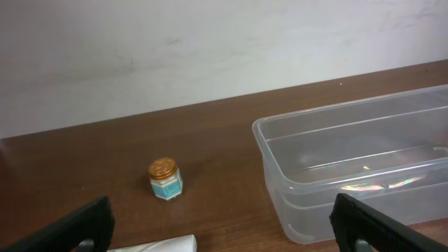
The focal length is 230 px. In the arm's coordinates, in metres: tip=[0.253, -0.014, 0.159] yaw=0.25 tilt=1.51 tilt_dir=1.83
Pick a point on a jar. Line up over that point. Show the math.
Jar: at (166, 183)
Spot straight below the gripper: below the image
Gap right in the image ≈ -0.098 m
Gap up in the image ≈ 0.169 m
Image right, in the arm's axes = (cos(yaw), sin(yaw)) = (cos(0.25), sin(0.25)) = (0.969, 0.247)
Image up, in the arm's axes = (-sin(yaw), cos(yaw)) = (-0.247, 0.969)
Move = gap right × image right + gap up × image up = -0.098 × (0.969, 0.247) + 0.169 × (-0.247, 0.969) = (-0.137, 0.140) m
New position = tip + move = (0.253, -0.014) + (-0.137, 0.140) = (0.116, 0.126) m
Distance to move = √((-0.137)² + 0.140²) = 0.196 m
Lined up before moving (within 0.02 m)? 0.196 ≥ 0.02, so no
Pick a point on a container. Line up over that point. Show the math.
Container: at (361, 148)
Spot straight below the gripper: below the image
Gap right in the image ≈ 0.190 m
Gap up in the image ≈ 0.216 m
Image right, in the arm's axes = (cos(yaw), sin(yaw)) = (cos(0.25), sin(0.25)) = (0.969, 0.247)
Image up, in the arm's axes = (-sin(yaw), cos(yaw)) = (-0.247, 0.969)
Move = gap right × image right + gap up × image up = 0.190 × (0.969, 0.247) + 0.216 × (-0.247, 0.969) = (0.131, 0.256) m
New position = tip + move = (0.253, -0.014) + (0.131, 0.256) = (0.384, 0.242) m
Distance to move = √(0.131² + 0.256²) = 0.288 m
Lined up before moving (within 0.02 m)? 0.288 ≥ 0.02, so no
